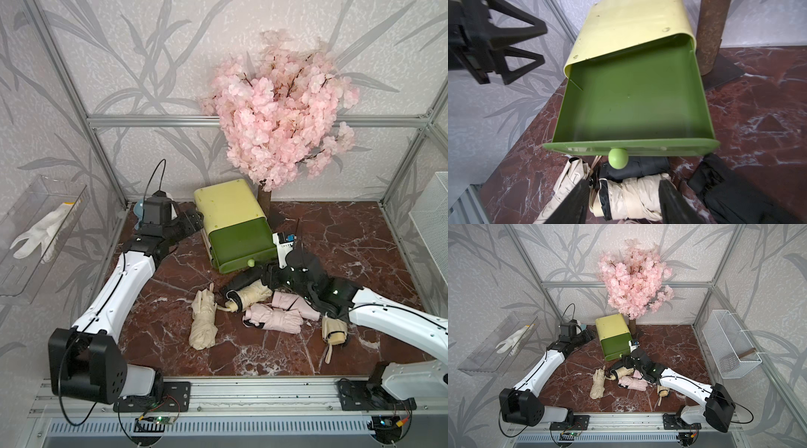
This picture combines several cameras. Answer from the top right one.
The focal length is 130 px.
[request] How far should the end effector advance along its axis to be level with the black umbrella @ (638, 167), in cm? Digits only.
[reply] 12.1
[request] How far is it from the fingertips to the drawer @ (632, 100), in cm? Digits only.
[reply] 13.5
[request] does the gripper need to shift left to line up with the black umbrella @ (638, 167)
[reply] no
